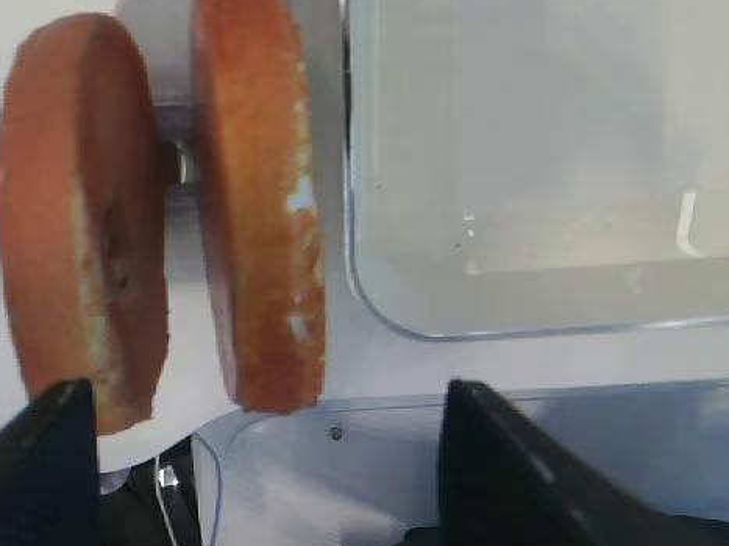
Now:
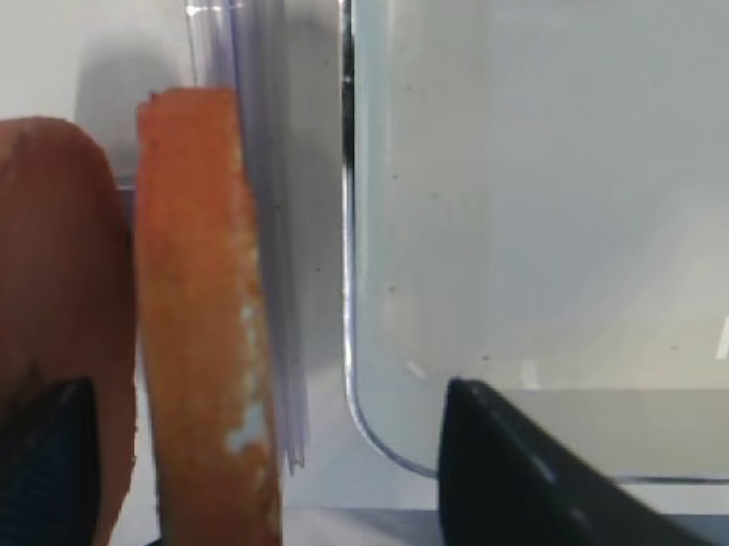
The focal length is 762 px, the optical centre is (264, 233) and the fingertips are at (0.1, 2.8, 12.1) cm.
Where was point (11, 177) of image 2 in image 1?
[99, 45]
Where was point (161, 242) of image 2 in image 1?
[232, 59]
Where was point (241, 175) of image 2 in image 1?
[287, 16]
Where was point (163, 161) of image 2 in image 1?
[226, 11]
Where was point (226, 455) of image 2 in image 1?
[286, 213]
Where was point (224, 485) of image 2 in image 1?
[284, 238]
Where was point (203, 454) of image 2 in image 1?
[270, 213]
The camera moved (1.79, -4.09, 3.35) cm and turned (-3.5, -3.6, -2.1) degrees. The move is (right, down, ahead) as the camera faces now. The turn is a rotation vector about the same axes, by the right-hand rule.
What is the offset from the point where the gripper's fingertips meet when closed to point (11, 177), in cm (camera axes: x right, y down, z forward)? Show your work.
Same point in image 1: (99, 45)
Lens distortion: small
Without the rotation = (99, 45) rotated by (3.5, 3.6, 2.1) degrees = (154, -8)
Disparity in y = -8 - 177 = -185 px
Pixels from centre = -8 - 233 = -241 px
Depth = (focal length * move down - pixels from centre * move ahead) / disparity = (762 * (-4.09) - (-241) * 3.35) / (-185) = (-3116.58 - (-807.35)) / (-185) = -2309.23 / (-185) = 12.5 cm
Right of the camera = (x - centre x) * depth / focal length = (11 - 264) * 12.5 / 762 = -4.2 cm
Down from the camera = (y - centre y) * depth / focal length = (177 - 233) * 12.5 / 762 = -0.9 cm
Offset = (right, down, depth) - fingertips = (-4.2, -0.9, 12.5) - (0.1, 2.8, 12.1) = (-4.3, -3.7, 0.4) cm
Is that point where the fingertips would close? no
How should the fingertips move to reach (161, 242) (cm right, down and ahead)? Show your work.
Same point in image 1: (232, 59)
Lens distortion: small
Without the rotation = (232, 59) rotated by (3.5, 3.6, 2.1) degrees = (287, 9)
Disparity in y = 9 - 242 = -233 px
Pixels from centre = 9 - 233 = -224 px
Depth = (focal length * move down - pixels from centre * move ahead) / disparity = (762 * (-4.09) - (-224) * 3.35) / (-233) = (-3116.58 - (-750.4)) / (-233) = -2366.18 / (-233) = 10.2 cm
Right of the camera = (x - centre x) * depth / focal length = (161 - 264) * 10.2 / 762 = -1.4 cm
Down from the camera = (y - centre y) * depth / focal length = (242 - 233) * 10.2 / 762 = 0.1 cm
Offset = (right, down, depth) - fingertips = (-1.4, 0.1, 10.2) - (0.1, 2.8, 12.1) = (-1.5, -2.7, -1.9) cm
Is that point where the fingertips would close? no
